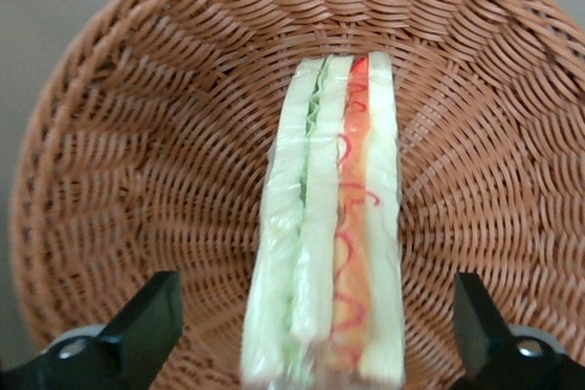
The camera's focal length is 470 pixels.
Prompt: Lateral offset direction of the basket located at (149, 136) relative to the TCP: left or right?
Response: left

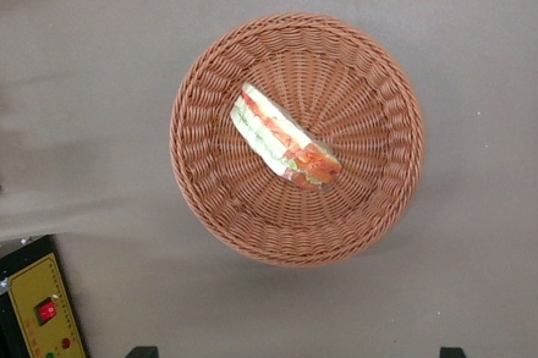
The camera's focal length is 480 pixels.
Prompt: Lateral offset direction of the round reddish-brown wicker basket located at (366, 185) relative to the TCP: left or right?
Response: right

